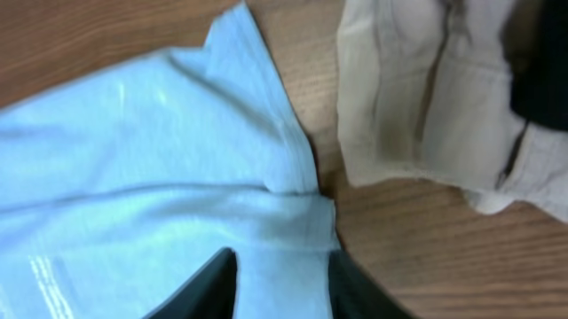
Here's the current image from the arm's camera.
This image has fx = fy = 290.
How deep is the black garment located at (539,94) relative to the fingertips, in the gripper's pointing direction? 0.8 cm.
Tell me which way, left or right, the TCP should go for the black garment located at (539,94). Right.
Does pointing the jaws straight at the black garment located at (539,94) require an upward or a downward shift in the gripper camera image? Up.
